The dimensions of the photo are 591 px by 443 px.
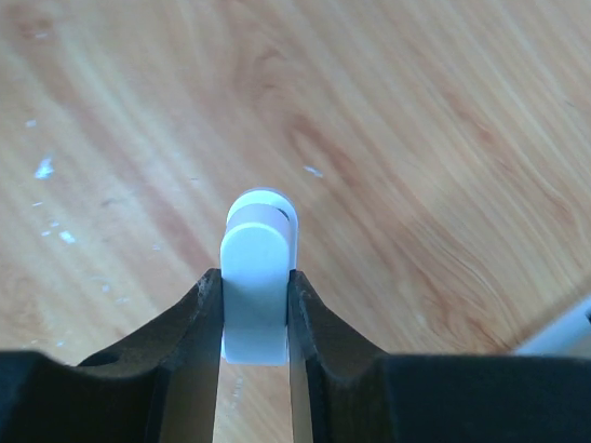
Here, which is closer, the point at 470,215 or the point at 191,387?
the point at 191,387

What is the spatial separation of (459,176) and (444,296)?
2.78 inches

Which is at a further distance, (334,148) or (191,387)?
(334,148)

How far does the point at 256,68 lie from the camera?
24.2cm

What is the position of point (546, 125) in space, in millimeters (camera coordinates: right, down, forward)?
(143, -55, 247)

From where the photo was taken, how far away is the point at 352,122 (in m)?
0.24

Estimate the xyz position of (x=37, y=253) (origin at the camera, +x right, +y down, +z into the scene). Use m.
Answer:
(-0.156, 0.019, 0.245)

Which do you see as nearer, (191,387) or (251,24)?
(191,387)

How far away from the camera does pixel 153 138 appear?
24.3cm

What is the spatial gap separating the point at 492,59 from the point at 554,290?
0.14 meters

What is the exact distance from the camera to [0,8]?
0.24 meters

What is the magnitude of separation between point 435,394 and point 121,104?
25.1cm

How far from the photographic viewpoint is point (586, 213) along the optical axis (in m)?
0.25

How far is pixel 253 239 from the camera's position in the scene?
12.7cm

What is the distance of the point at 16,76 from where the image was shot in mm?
239

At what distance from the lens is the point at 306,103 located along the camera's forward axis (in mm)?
243

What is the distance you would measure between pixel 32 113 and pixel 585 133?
322mm

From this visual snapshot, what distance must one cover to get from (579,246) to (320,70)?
18.2 cm

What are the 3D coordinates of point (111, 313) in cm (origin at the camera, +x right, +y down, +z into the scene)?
(-11.1, 5.6, 24.8)

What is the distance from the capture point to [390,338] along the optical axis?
0.25m

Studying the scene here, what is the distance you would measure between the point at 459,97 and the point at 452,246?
86 mm
